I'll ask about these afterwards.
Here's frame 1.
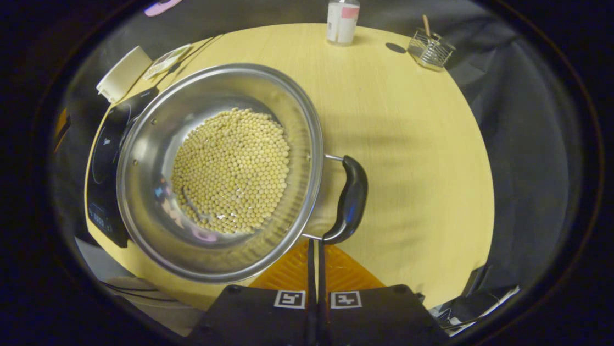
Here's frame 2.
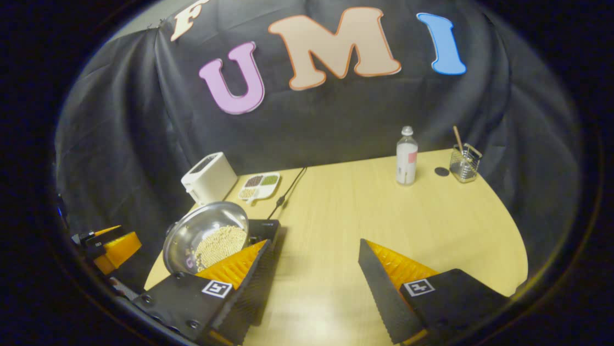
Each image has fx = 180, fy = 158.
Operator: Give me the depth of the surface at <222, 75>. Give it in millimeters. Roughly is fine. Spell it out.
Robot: Four hundred ninety-six millimetres
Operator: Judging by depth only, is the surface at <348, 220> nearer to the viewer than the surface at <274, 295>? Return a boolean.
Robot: False
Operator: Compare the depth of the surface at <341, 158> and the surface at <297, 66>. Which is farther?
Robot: The surface at <341, 158>
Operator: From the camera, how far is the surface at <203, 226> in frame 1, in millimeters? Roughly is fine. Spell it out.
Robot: One hundred eighty-seven millimetres
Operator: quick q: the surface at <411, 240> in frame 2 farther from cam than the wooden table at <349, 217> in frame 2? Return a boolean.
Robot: False
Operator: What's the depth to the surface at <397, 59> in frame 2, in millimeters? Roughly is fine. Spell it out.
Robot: Three hundred ninety-three millimetres
